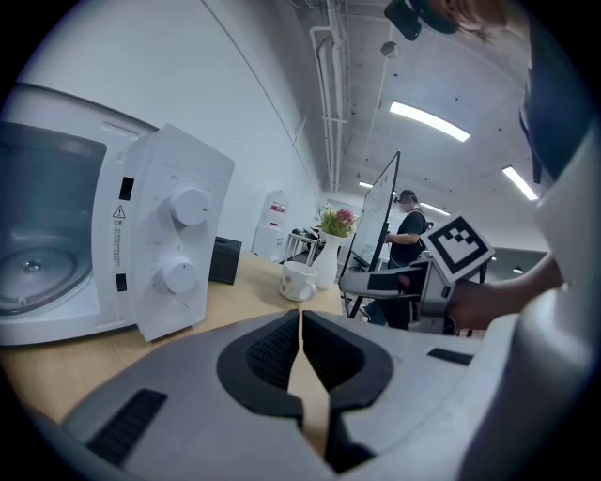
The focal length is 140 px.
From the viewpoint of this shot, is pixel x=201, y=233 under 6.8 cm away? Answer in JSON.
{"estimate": false}

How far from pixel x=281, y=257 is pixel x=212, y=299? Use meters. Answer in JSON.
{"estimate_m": 2.883}

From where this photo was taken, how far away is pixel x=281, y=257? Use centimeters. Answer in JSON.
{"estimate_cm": 312.8}

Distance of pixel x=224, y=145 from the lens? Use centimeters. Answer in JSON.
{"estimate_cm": 91.1}

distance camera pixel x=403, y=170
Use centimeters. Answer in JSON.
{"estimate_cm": 373.7}

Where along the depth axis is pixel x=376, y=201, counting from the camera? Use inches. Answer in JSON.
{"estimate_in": 51.7}

